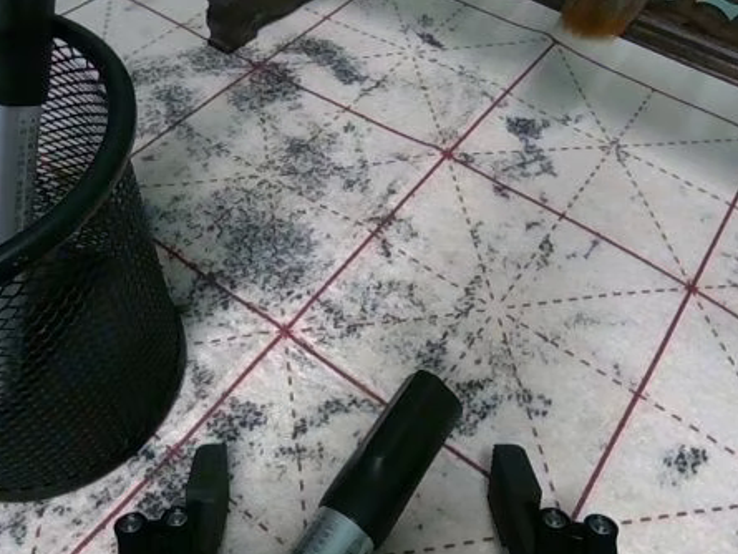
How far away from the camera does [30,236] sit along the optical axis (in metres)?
0.105

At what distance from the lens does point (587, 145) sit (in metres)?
0.271

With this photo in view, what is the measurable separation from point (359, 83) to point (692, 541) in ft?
0.686

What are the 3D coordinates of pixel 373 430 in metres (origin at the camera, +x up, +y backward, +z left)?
(-0.041, -0.178, -0.001)

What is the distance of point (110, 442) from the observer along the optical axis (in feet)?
0.565

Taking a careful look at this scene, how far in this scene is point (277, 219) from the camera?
238 millimetres

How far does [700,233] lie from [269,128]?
171mm

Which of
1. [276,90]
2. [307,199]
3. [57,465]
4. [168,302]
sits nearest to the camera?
[57,465]

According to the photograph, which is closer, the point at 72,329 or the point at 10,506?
the point at 72,329

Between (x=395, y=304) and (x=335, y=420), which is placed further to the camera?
(x=395, y=304)

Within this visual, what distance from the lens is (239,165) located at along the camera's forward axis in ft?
0.829

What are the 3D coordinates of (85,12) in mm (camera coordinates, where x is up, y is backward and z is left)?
(129, -306, 138)

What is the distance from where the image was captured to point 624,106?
288mm

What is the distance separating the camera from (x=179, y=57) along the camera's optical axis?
290 millimetres

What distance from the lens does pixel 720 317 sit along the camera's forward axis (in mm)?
226

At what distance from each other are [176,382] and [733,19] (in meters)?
0.211

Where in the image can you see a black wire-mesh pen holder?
(52, 359)

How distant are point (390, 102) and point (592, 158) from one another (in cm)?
8.6
